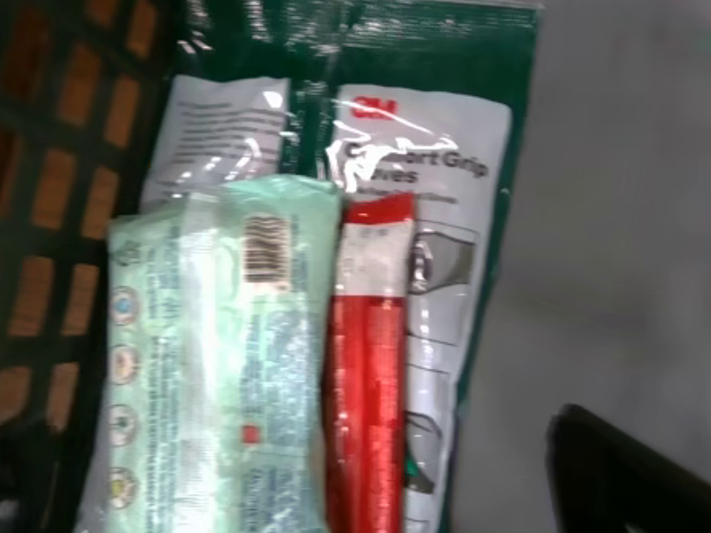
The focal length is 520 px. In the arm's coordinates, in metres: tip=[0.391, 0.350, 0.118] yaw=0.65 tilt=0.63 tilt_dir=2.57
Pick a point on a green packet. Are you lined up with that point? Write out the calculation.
Green packet: pixel (206, 474)
Where the gripper would land, going straight down: (356, 390)
Error right in the image ~ -0.044 m
Error up in the image ~ -0.025 m
Image right, in the arm's axes = (cos(yaw), sin(yaw)) = (cos(0.65), sin(0.65)) = (0.796, 0.605)
Image up, in the arm's axes = (-sin(yaw), cos(yaw)) = (-0.605, 0.796)
Move = error right * image right + error up * image up = -0.044 * (0.796, 0.605) + (-0.025) * (-0.605, 0.796) = (-0.020, -0.047) m
New position = tip + move = (0.391, 0.350) + (-0.020, -0.047) = (0.371, 0.303) m
Length of the move = sqrt((-0.020)**2 + (-0.047)**2) = 0.051 m
Lined up (within 0.02 m)? 0.051 >= 0.02, so no
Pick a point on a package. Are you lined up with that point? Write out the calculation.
Package: pixel (363, 395)
Where the gripper would land, going straight down: (356, 390)
Error right in the image ~ 0.003 m
Error up in the image ~ -0.001 m
Image right, in the arm's axes = (cos(yaw), sin(yaw)) = (cos(0.65), sin(0.65)) = (0.796, 0.605)
Image up, in the arm's axes = (-sin(yaw), cos(yaw)) = (-0.605, 0.796)
Move = error right * image right + error up * image up = 0.003 * (0.796, 0.605) + (-0.001) * (-0.605, 0.796) = (0.003, 0.001) m
New position = tip + move = (0.391, 0.350) + (0.003, 0.001) = (0.394, 0.351) m
Length of the move = sqrt(0.003**2 + 0.001**2) = 0.003 m
Lined up (within 0.02 m)? 0.003 < 0.02, so yes
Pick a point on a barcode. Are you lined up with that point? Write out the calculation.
Barcode: pixel (267, 228)
Where the gripper would land, going straight down: (356, 390)
Error right in the image ~ -0.027 m
Error up in the image ~ 0.051 m
Image right, in the arm's axes = (cos(yaw), sin(yaw)) = (cos(0.65), sin(0.65)) = (0.796, 0.605)
Image up, in the arm's axes = (-sin(yaw), cos(yaw)) = (-0.605, 0.796)
Move = error right * image right + error up * image up = -0.027 * (0.796, 0.605) + 0.051 * (-0.605, 0.796) = (-0.052, 0.024) m
New position = tip + move = (0.391, 0.350) + (-0.052, 0.024) = (0.339, 0.374) m
Length of the move = sqrt((-0.052)**2 + 0.024**2) = 0.057 m
Lined up (within 0.02 m)? 0.057 >= 0.02, so no
